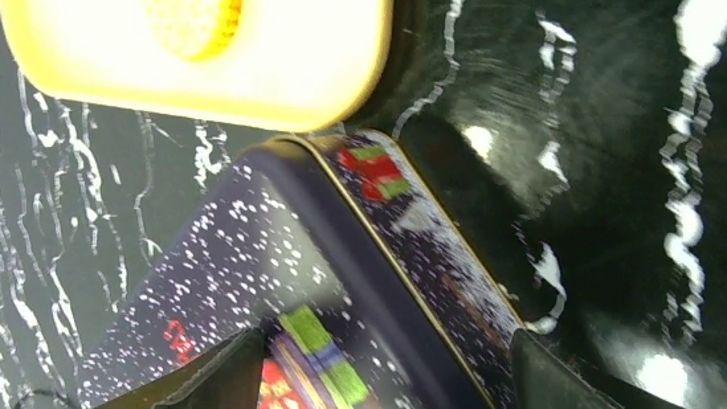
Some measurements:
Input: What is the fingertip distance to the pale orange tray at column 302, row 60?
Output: The gap between the jaw tips and the pale orange tray at column 302, row 60 is about 0.107 metres.
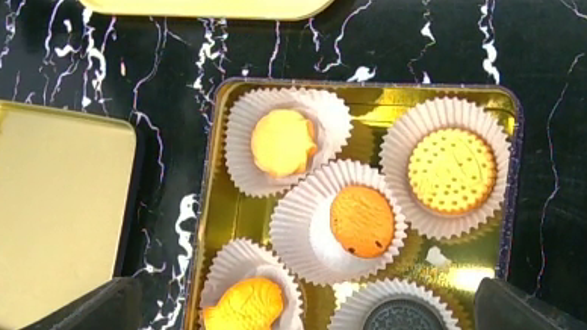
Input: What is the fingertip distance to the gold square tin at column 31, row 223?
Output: The gap between the jaw tips and the gold square tin at column 31, row 223 is about 0.372 metres.
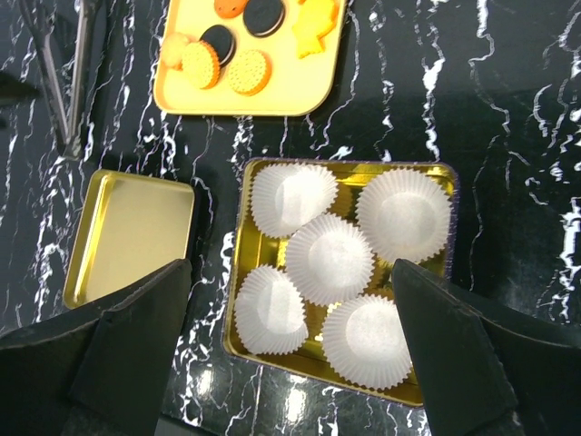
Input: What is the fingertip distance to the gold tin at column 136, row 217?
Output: The gap between the jaw tips and the gold tin at column 136, row 217 is about 0.332 metres.
